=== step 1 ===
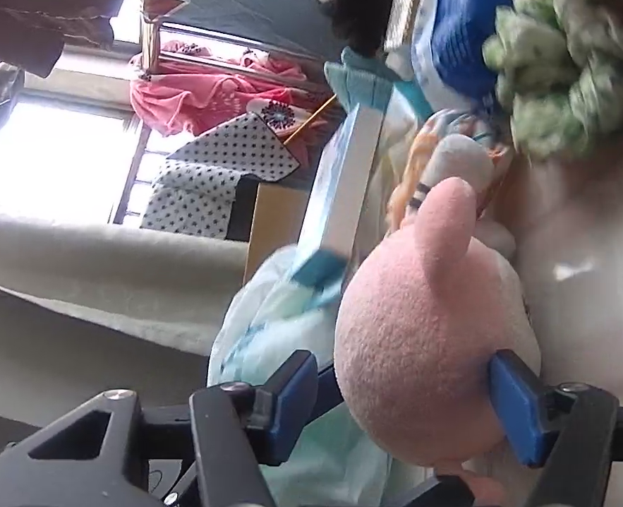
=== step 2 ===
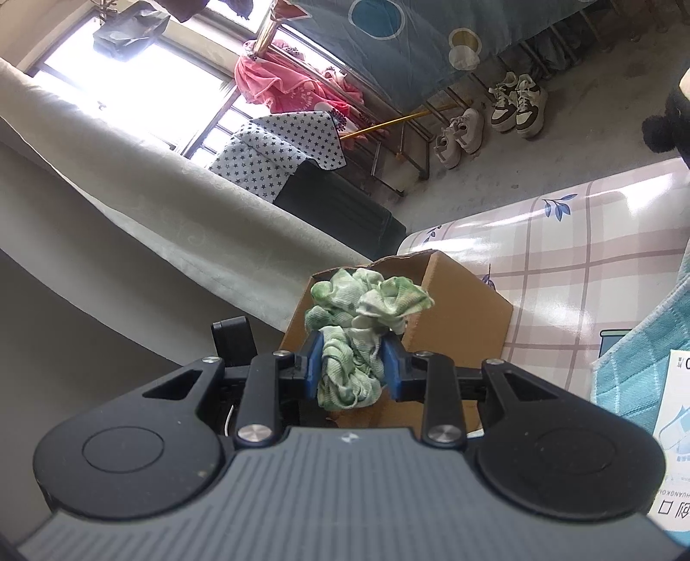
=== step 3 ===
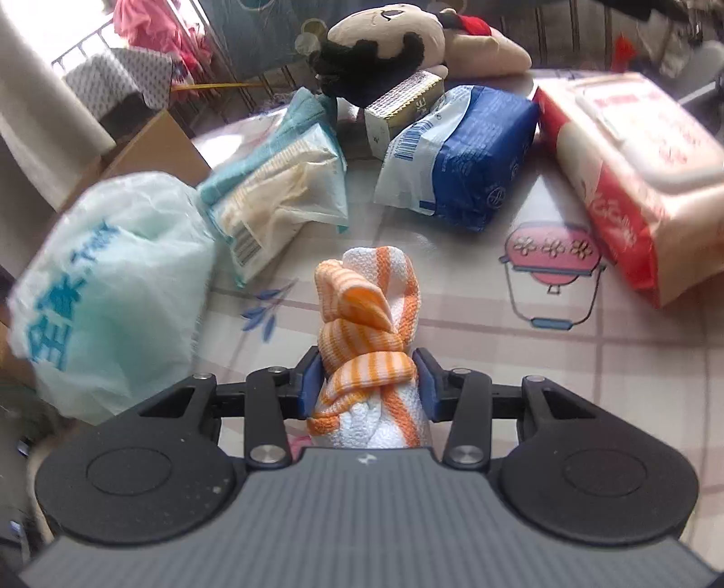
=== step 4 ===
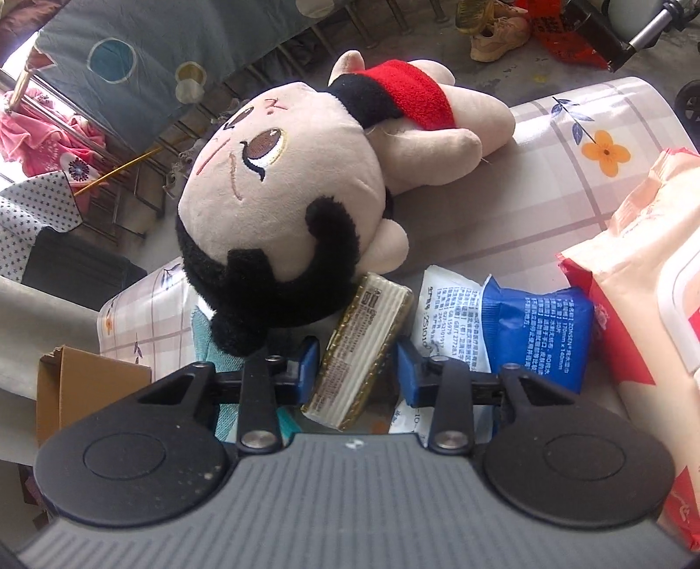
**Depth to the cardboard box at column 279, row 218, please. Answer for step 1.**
roughly 22.5 inches

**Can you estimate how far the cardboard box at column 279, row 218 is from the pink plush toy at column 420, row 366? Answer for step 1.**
roughly 17.8 inches

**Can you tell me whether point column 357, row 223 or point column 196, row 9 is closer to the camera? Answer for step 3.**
point column 357, row 223

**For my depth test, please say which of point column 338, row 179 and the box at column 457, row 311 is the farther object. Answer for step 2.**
point column 338, row 179

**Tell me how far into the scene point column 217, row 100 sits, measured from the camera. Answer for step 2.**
roughly 63.7 inches

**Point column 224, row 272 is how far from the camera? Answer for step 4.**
roughly 5.1 inches

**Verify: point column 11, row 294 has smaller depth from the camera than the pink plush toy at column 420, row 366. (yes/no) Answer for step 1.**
no

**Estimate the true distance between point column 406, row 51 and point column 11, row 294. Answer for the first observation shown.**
roughly 43.5 inches

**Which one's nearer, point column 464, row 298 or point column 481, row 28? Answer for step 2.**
point column 464, row 298

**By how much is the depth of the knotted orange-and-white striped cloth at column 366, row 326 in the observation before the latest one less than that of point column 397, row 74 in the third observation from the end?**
43.8 inches

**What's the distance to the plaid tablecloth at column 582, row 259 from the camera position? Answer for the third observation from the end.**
roughly 9.1 inches

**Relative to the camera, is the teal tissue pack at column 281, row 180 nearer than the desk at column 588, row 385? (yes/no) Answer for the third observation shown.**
no

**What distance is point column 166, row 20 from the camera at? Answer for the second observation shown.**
roughly 40.5 inches

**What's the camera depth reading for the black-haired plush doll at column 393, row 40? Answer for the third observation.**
roughly 9.0 inches

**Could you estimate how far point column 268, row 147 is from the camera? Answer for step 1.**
roughly 61.4 inches

